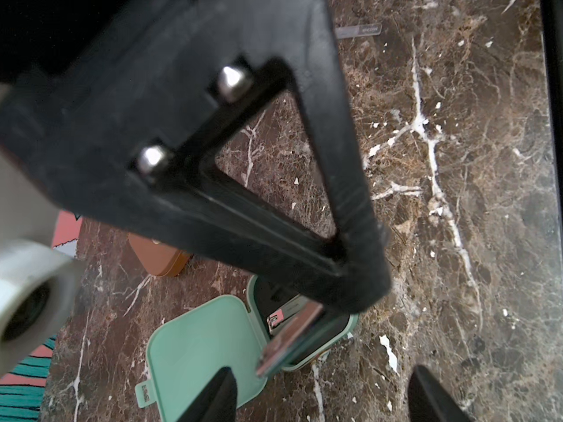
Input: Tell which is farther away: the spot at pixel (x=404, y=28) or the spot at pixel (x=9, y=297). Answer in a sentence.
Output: Out of the spot at pixel (x=404, y=28) and the spot at pixel (x=9, y=297), the one further from the camera is the spot at pixel (x=404, y=28).
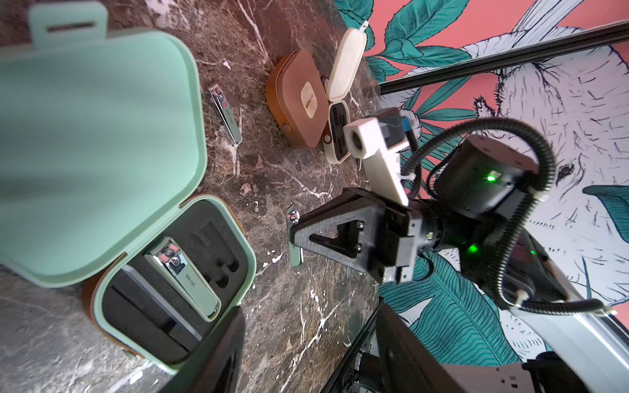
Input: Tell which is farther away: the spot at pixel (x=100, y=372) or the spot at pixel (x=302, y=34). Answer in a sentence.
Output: Out of the spot at pixel (x=100, y=372) and the spot at pixel (x=302, y=34), the one further from the camera is the spot at pixel (x=302, y=34).
